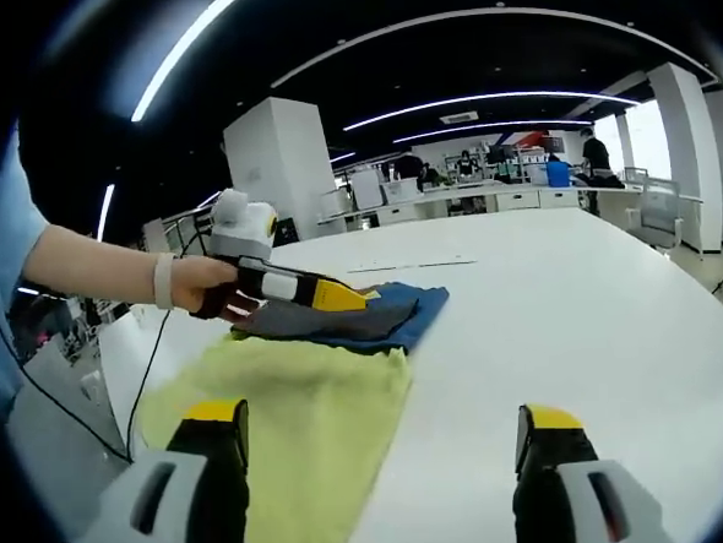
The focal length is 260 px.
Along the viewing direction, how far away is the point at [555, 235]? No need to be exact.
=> 0.5 meters
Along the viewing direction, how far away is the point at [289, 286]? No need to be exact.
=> 0.2 meters
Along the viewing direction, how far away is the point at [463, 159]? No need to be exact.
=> 5.2 meters
